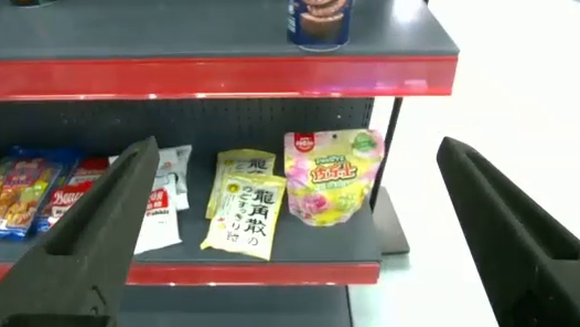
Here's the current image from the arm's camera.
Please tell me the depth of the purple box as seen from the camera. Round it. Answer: no purple box visible
Work out how far the navy can is from the camera's viewpoint. Round it. Answer: 32 centimetres
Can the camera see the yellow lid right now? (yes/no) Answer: no
